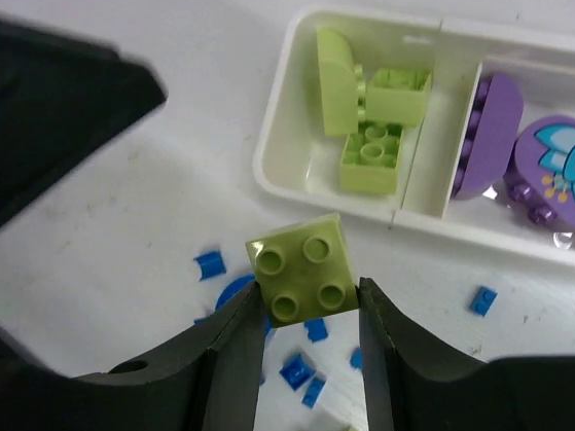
Q1. Reading the image from left to right, which do you come to first, the yellow-green brick at 300,265 or the chunky purple block at 495,118?
A1. The yellow-green brick

Q2. Would a camera move just long enough to touch the chunky purple block at 495,118 be too short to touch the yellow-green brick at 300,265?
A2. No

Q3. To list the yellow-green brick at 300,265 ahead of the chunky purple block at 495,118 when naming things across the image from one edge to the other, which edge, left or right, do you begin at?
A3. Left

